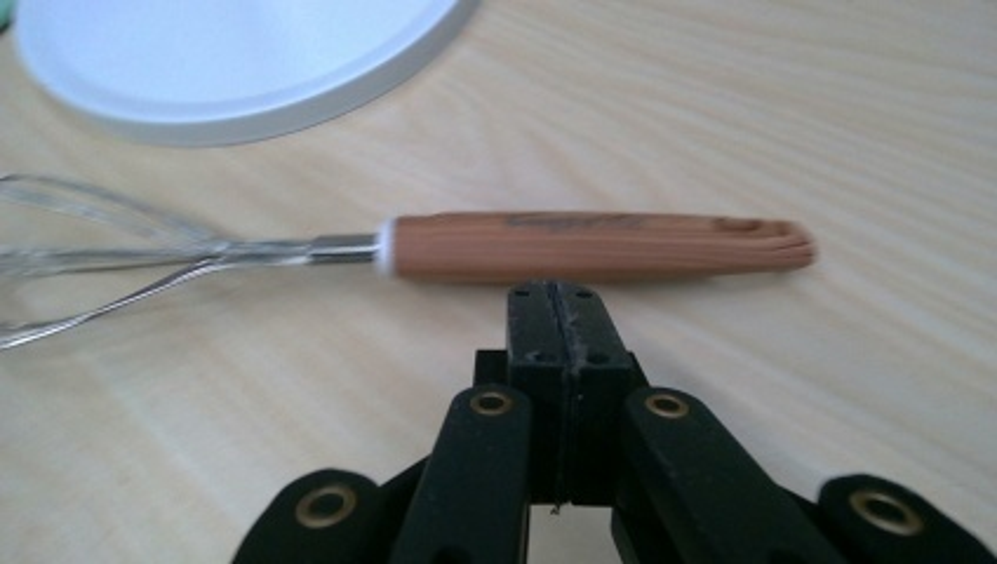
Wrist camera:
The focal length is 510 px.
- From end to end, how long is the wooden handle?
- approx. 120 mm
- How far away from the viewer does the wooden handle sit?
- approx. 141 mm
- The wooden handle — how wide is it in reality?
- approx. 19 mm
